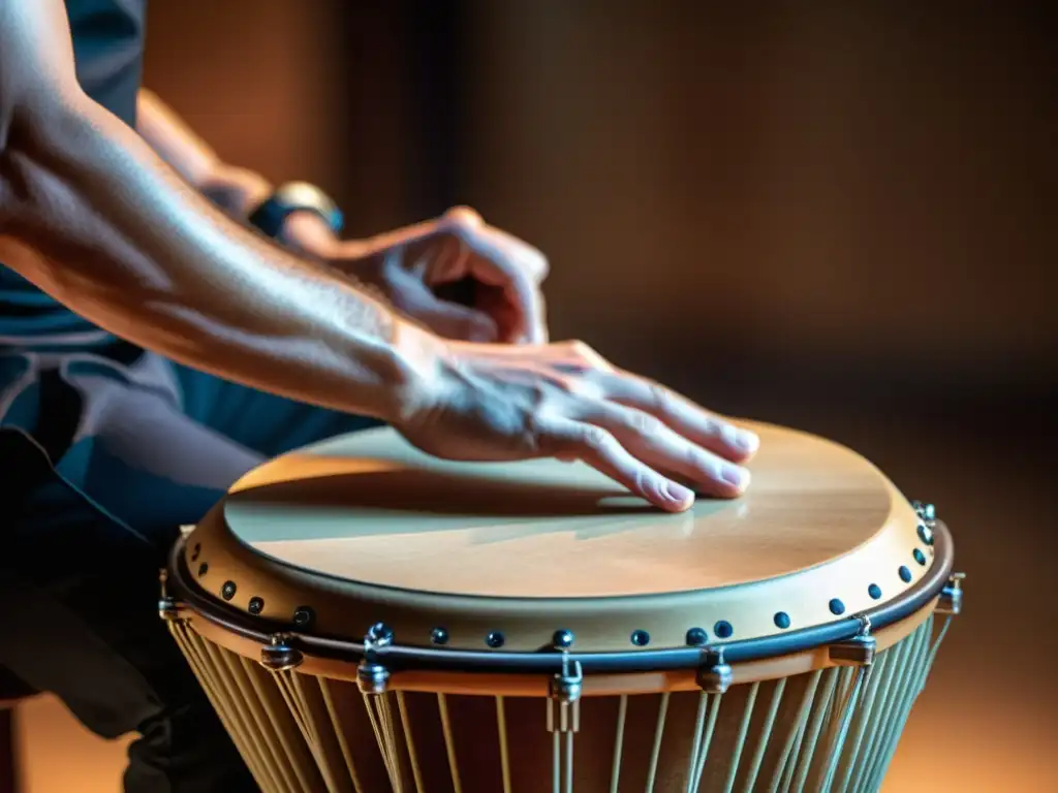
Can I get the width of the metal tuning lug at (565, 698)? Roughly is fine. Reply in plain English.
About 16mm across.

What length does the drum head at (557, 545) have? Roughly is fine. Reply in plain English.
I'd say 389mm.

Distance of the drum head at (557, 545) from the lens? Roughly is fine. Reply in plain English.
Depth: 930mm.

Along the viewing direction, how far away is the metal tuning lug at (565, 698)? Roughly is fine. Reply in plain English.
The metal tuning lug at (565, 698) sits about 848mm away.

